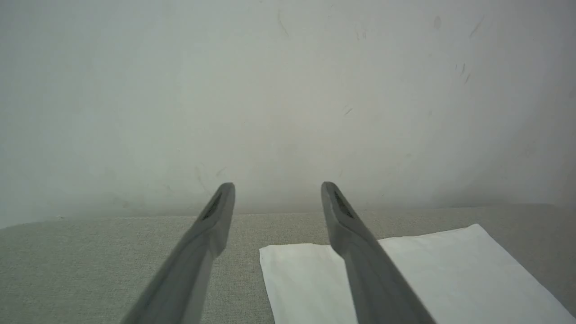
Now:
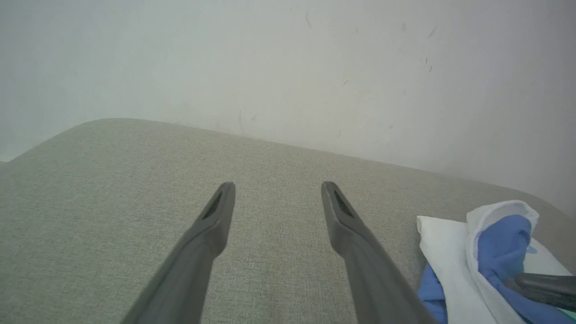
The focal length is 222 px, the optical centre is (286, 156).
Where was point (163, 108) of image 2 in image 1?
[95, 179]
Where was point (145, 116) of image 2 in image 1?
[74, 189]
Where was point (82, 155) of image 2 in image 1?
out of view
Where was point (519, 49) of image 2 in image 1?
out of view
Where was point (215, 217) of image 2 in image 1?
on the gripper
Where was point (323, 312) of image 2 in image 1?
out of view
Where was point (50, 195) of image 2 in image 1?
out of view
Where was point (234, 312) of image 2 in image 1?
out of view
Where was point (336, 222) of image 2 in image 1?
on the gripper
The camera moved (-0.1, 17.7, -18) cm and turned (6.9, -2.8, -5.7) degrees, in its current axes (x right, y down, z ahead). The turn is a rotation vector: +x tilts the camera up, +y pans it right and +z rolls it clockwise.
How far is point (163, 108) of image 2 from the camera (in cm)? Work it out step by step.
Match in image 1: (95, 179)
Lens distortion: small
Corrected for the turn = (95, 179) rotated by (-6.9, 2.8, 5.7) degrees = (108, 187)
Disparity in y = 187 - 108 = 79 px
Pixels from centre = 187 - 156 = 31 px
Depth = (focal length * move down - pixels from centre * move ahead) / disparity = (222 * 17.7 - 31 * (-18)) / 79 = (3929.4 - (-558)) / 79 = 4487.4 / 79 = 56.8 cm
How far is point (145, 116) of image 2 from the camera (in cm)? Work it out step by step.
Match in image 1: (74, 189)
Lens distortion: too large to triangulate
Estimated depth ~ 58.0 cm
